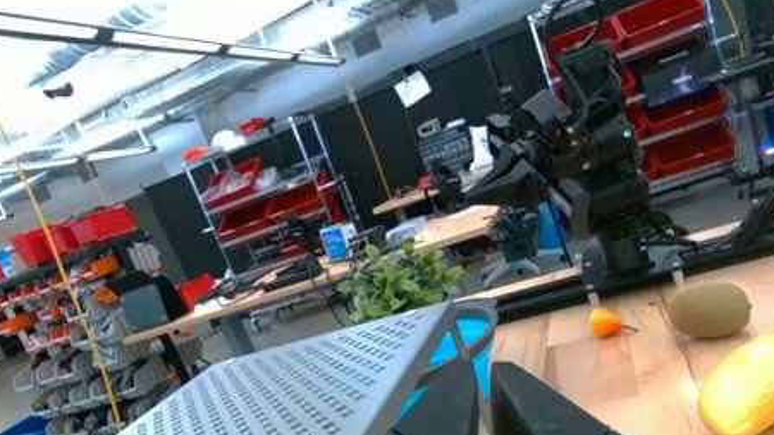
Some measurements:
What is the projected distance from the fingertips to the yellow fruit @ (769, 380) along the approach direction? Tell me briefly.
24.0 centimeters more.
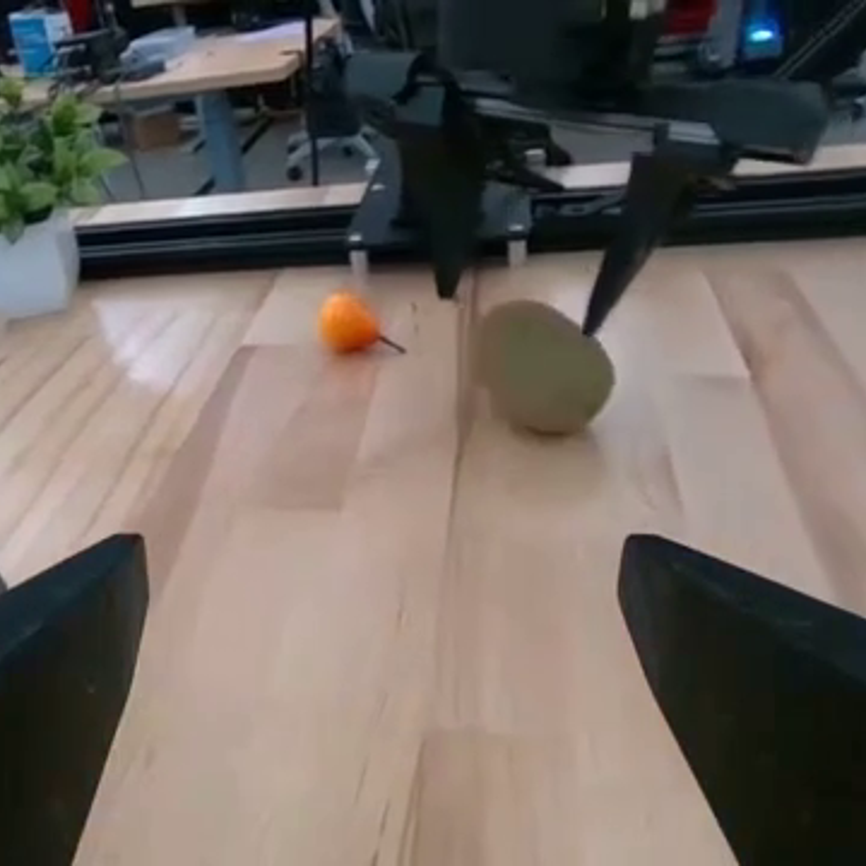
What is the projected distance from the fingertips to the kiwi along the approach direction? Tell me briefly.
25.4 centimeters more.
